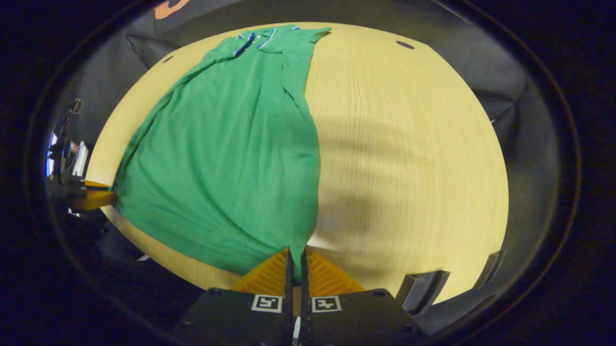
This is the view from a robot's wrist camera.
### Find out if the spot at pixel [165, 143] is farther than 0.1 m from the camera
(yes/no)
yes

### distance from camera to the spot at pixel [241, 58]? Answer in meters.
0.241 m

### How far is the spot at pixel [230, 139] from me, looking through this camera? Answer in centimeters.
17.1 cm

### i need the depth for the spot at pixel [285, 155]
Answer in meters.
0.164 m

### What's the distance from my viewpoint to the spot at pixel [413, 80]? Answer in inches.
8.3 in

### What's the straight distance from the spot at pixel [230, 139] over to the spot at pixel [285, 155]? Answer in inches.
2.6 in

